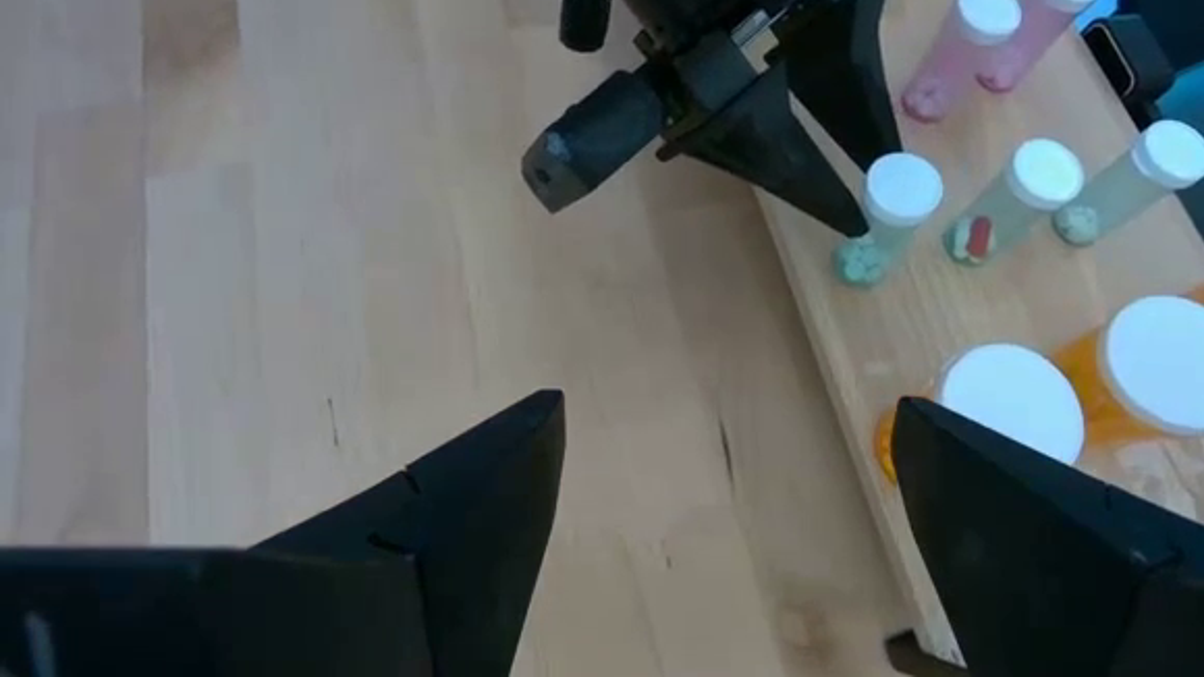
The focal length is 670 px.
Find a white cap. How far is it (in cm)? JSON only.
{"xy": [1178, 368], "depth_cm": 21.2}
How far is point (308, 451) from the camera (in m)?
0.288
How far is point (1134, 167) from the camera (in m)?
0.259
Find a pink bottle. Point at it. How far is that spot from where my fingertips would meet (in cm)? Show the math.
Where the fingertips would meet: at (732, 428), depth ≈ 11.0 cm
Pink bottle: at (980, 23), depth ≈ 26.6 cm
Forward = object depth - fingertip depth = 26.6 - 11.0 = 15.6 cm
Right of the fingertips ≈ 11.4 cm
Down from the fingertips ≈ -13.3 cm
Straight-line distance = √(forward² + right² + down²) = √(15.6² + 11.4² + (-13.3)²) = 23.5 cm
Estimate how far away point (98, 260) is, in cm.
30.8
